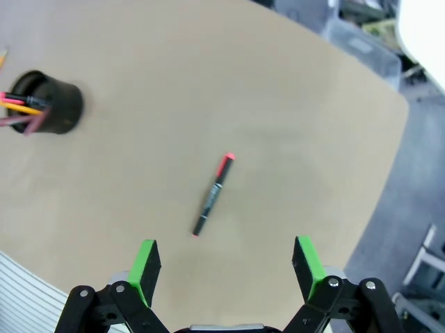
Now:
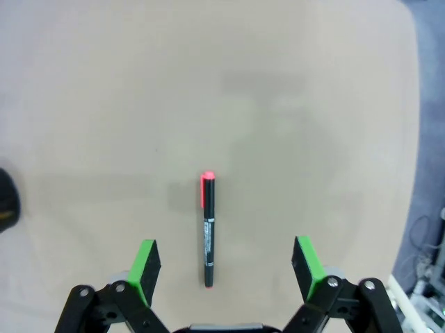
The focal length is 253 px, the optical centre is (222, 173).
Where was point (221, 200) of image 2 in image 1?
[230, 176]
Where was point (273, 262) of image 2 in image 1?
[246, 236]
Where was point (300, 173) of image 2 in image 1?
[287, 180]
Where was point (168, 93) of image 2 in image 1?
[226, 94]
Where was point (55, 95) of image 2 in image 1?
[150, 59]
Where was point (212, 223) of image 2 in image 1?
[219, 188]
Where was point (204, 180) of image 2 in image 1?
[226, 157]
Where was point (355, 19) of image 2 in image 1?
[362, 96]
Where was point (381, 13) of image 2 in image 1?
[383, 98]
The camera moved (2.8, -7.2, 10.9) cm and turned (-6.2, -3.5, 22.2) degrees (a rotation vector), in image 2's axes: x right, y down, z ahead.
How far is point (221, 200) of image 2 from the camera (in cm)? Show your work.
Same point in image 1: (230, 176)
Lens distortion: small
With the camera's turn undone = (230, 176) rotated by (6.2, 3.5, -22.2) degrees = (241, 143)
Shift in y = 143 - 200 = -57 px
Pixels from centre = 143 - 173 = -30 px
Depth = (focal length × move down - pixels from centre × move ahead) / shift = (253 × (-7.2) - (-30) × 10.9) / (-57) = (-1821.6 - (-327)) / (-57) = -1494.6 / (-57) = 26.2 cm
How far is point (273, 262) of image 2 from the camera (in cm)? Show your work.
Same point in image 1: (246, 236)
Lens distortion: too large to triangulate
Depth by eye ≈ 27.8 cm
